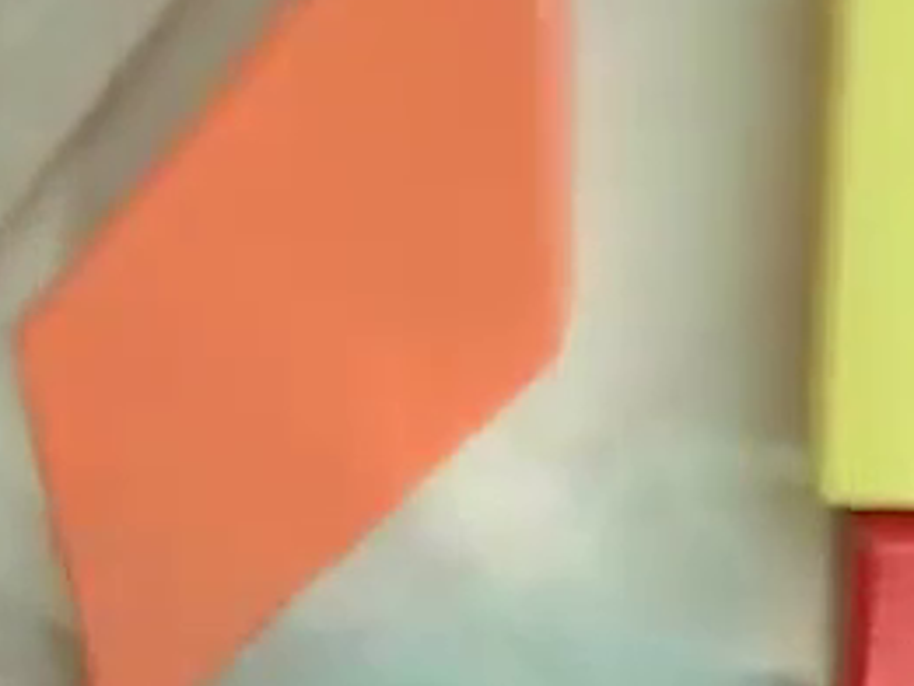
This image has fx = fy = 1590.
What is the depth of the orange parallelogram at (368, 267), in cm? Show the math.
Physical size ~ 2.7 cm
Edge pixels: (196, 124), (516, 390)
Size in pixels = sqrt((516 - 196)**2 + (390 - 124)**2) = 416 px
Distance from the camera = focal length * physical size / size in pixels = 1590 * 2.7 / 416 = 10.3 cm
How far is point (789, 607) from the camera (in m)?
0.12
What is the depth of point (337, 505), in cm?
11.6
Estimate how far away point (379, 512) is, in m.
0.12
